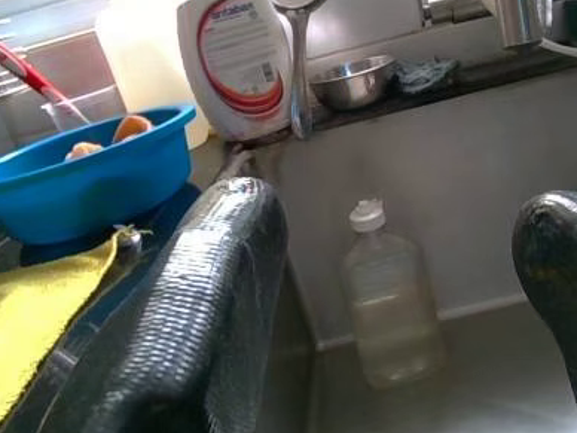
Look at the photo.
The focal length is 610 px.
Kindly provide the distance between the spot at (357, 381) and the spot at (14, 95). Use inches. 15.8 inches
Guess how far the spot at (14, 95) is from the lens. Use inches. 21.8 inches
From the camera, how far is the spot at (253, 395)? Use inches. 3.1 inches
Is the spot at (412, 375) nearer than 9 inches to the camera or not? no
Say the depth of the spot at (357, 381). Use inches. 21.9 inches
